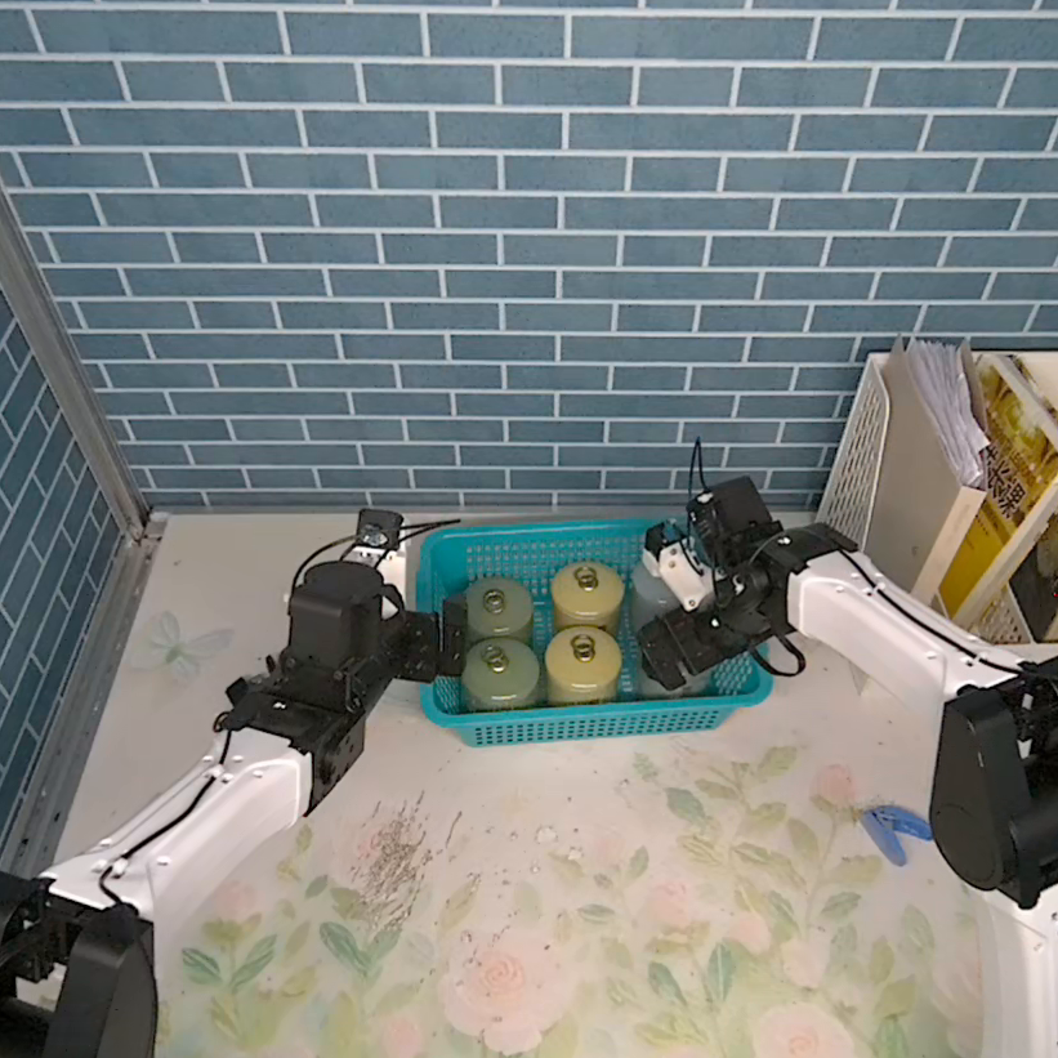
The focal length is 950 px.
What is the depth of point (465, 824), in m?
0.96
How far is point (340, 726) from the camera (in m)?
0.66
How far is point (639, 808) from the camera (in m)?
0.98
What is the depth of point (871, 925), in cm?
89.5
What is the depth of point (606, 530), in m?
1.08
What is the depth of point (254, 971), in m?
0.87
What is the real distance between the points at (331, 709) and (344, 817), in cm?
32.4
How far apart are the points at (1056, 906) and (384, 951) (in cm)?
56.7
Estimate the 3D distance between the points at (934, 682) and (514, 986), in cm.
48.3
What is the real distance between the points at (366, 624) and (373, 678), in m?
0.06
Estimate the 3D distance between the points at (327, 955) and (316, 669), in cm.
35.1
